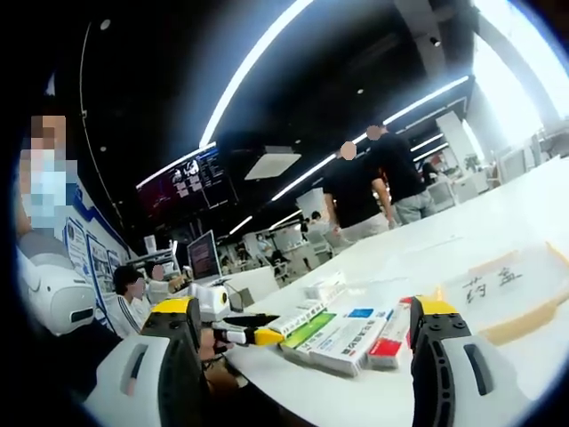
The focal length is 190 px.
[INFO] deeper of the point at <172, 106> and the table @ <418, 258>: point at <172, 106>
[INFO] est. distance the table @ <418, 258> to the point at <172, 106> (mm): 2611
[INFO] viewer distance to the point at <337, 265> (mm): 881
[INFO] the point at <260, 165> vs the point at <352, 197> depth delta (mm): 1965
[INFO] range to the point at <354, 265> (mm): 753
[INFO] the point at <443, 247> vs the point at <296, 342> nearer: point at <296, 342>
